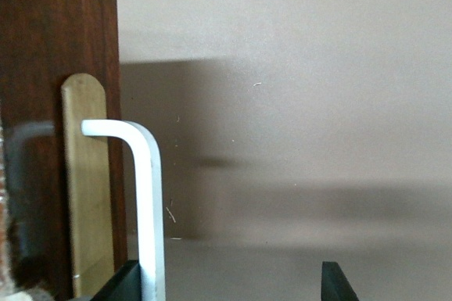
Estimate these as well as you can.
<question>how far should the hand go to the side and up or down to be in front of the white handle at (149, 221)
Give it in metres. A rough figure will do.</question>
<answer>0.04 left; 0.03 up</answer>
